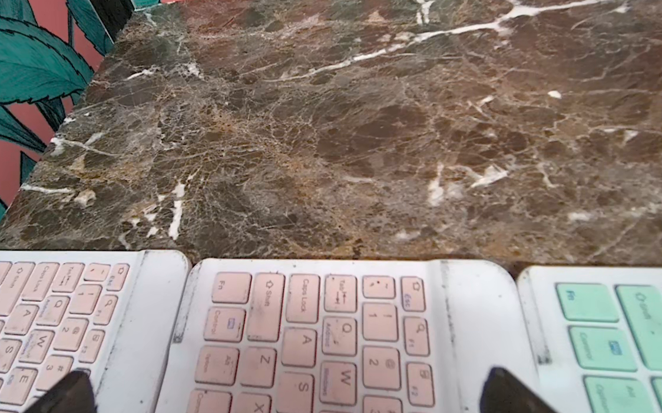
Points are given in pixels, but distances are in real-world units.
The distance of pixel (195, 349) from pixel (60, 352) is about 70 millimeters.
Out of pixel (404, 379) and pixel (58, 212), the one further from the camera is pixel (58, 212).
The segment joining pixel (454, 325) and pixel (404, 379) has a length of 29 millimeters.
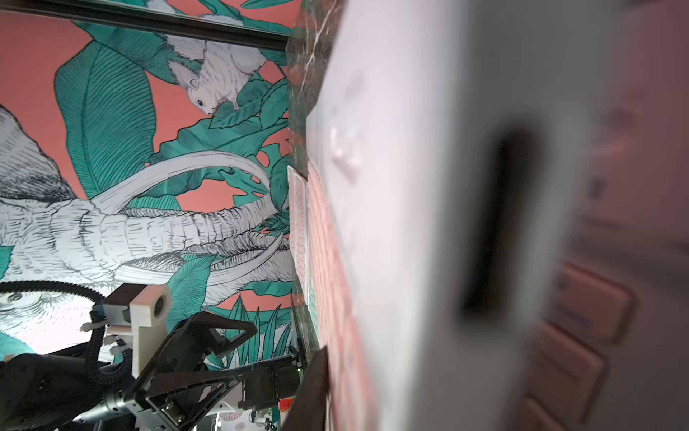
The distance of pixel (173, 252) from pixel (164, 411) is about 586 millimeters.
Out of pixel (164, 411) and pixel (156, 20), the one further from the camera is pixel (156, 20).
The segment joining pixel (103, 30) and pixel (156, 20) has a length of 116 millimeters.
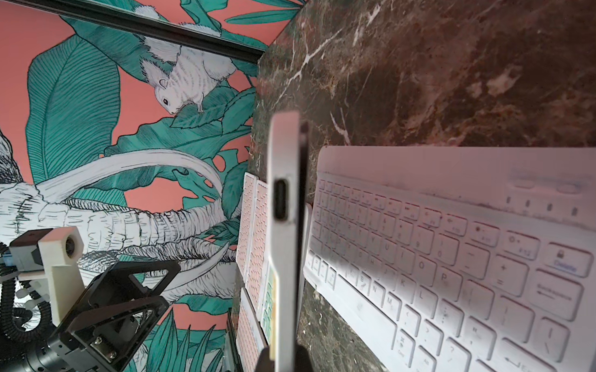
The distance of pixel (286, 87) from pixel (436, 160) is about 363 millimeters.
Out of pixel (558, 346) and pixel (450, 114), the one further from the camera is pixel (450, 114).
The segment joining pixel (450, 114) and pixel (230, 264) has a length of 758 millimeters.
